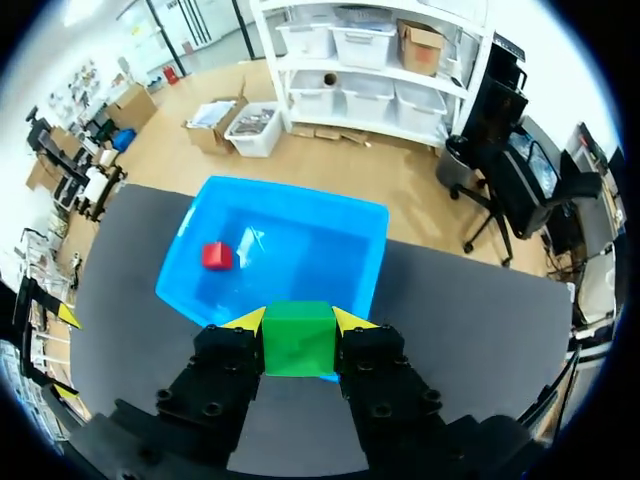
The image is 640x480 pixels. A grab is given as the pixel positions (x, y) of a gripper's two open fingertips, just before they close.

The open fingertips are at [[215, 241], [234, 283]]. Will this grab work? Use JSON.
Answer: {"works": false, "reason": "blocked"}

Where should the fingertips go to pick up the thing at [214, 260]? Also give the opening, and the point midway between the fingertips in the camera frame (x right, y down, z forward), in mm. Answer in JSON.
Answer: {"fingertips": [[213, 280], [230, 239]], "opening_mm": 61, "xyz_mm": [-115, 35, 265]}

